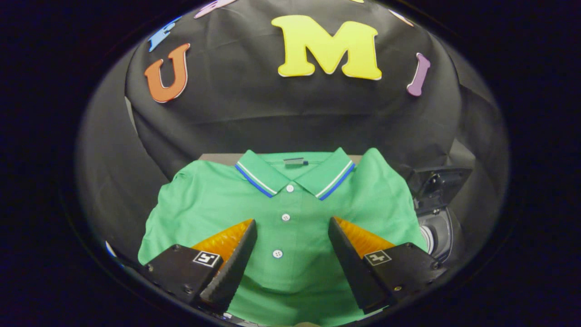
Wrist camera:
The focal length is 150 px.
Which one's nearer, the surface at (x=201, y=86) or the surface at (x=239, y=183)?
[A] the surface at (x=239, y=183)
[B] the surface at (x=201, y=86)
A
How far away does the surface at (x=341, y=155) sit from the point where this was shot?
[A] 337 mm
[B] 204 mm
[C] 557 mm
B
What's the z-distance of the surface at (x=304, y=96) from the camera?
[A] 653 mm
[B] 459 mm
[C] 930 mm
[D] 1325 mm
B
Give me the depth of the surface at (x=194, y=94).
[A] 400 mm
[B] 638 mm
A
